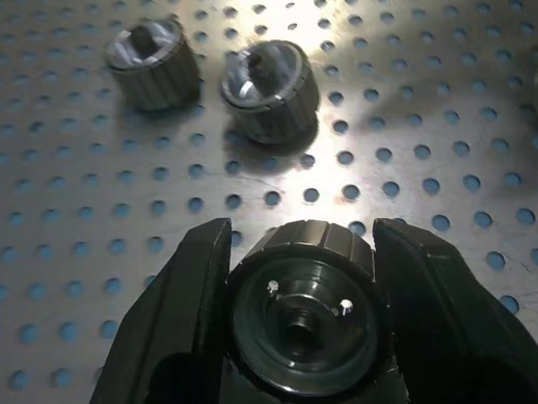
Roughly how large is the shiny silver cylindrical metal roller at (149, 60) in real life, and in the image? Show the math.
Actual span ≈ 3.7 cm
Opposite edges: (135, 24), (169, 108)
Apparent span = √((169 - 135)² + (108 - 24)²) = 91 px
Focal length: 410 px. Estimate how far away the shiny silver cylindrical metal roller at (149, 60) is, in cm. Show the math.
Depth = focal length × actual span / apparent span = 410 × 3.7 / 91 = 16.7 cm
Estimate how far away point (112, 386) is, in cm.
5.9
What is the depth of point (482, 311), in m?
0.07
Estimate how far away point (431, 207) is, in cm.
14.6
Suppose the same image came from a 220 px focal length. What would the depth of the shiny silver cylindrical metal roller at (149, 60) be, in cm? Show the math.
Depth = focal length × actual span / apparent span = 220 × 3.7 / 91 = 8.9 cm
